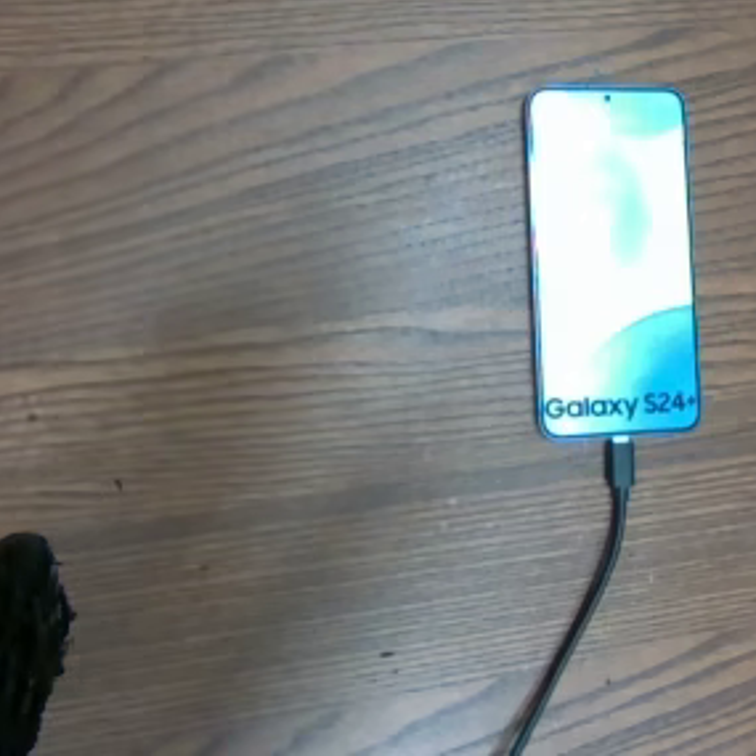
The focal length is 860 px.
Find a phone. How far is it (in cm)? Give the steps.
Position in the image: (603, 131)
Opposite edges: (605, 89), (619, 433)
Size in the image = √((619 - 605)² + (433 - 89)²) = 344 px
Real size ≈ 15.8 cm
Depth = focal length · real size / size in the image = 860 · 15.8 / 344 = 39.5 cm
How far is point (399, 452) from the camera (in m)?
0.381
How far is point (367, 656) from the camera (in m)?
0.373
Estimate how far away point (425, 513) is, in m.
0.381
